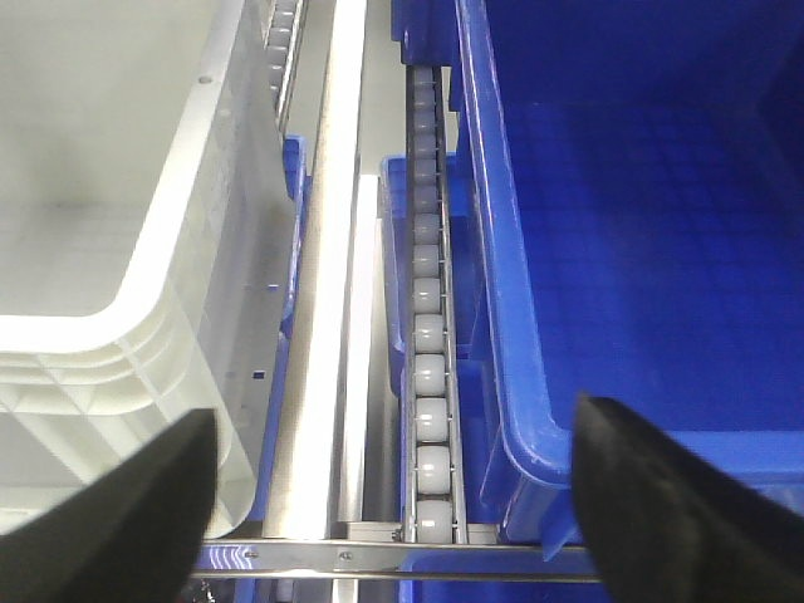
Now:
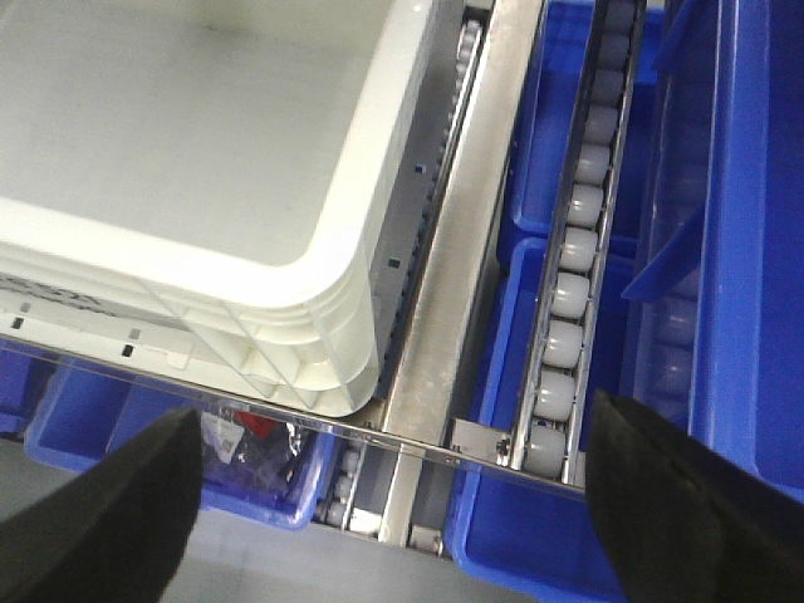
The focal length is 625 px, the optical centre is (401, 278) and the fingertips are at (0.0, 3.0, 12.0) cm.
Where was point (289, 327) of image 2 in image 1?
[113, 385]
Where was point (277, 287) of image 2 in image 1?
[88, 334]
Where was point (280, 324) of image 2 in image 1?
[102, 382]
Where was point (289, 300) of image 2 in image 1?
[101, 343]
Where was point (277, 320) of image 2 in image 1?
[97, 376]
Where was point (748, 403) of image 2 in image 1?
[539, 384]
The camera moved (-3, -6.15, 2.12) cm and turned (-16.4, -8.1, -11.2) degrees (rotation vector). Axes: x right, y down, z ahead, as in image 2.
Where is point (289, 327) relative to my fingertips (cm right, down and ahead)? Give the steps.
Match in image 1: (113, 385)
Lens distortion: small
Without the rotation = (113, 385) rotated by (16.4, 8.1, 11.2) degrees = (216, 158)
Disparity in y = 158 - 327 = -169 px
Pixels from centre = 158 - 278 = -120 px
Depth = (focal length * move down - pixels from centre * move ahead) / disparity = (625 * (-6.15) - (-120) * 2.12) / (-169) = (-3843.75 - (-254.4)) / (-169) = -3589.35 / (-169) = 21.2 cm
Right of the camera = (x - centre x) * depth / focal length = (289 - 401) * 21.2 / 625 = -3.8 cm
Down from the camera = (y - centre y) * depth / focal length = (327 - 278) * 21.2 / 625 = 1.7 cm
Offset = (right, down, depth) - fingertips = (-3.8, 1.7, 21.2) - (0.0, 3.0, 12.0) = (-3.8, -1.3, 9.2) cm
If I closed now, would that point be between the fingertips? no
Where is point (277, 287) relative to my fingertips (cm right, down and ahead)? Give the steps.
Match in image 1: (88, 334)
Lens distortion: small
Without the rotation = (88, 334) rotated by (16.4, 8.1, 11.2) degrees = (197, 104)
Disparity in y = 104 - 287 = -183 px
Pixels from centre = 104 - 278 = -174 px
Depth = (focal length * move down - pixels from centre * move ahead) / disparity = (625 * (-6.15) - (-174) * 2.12) / (-183) = (-3843.75 - (-368.88)) / (-183) = -3474.87 / (-183) = 19.0 cm
Right of the camera = (x - centre x) * depth / focal length = (277 - 401) * 19.0 / 625 = -3.8 cm
Down from the camera = (y - centre y) * depth / focal length = (287 - 278) * 19.0 / 625 = 0.3 cm
Offset = (right, down, depth) - fingertips = (-3.8, 0.3, 19.0) - (0.0, 3.0, 12.0) = (-3.8, -2.7, 7.0) cm
If I closed now, would that point be between the fingertips? no
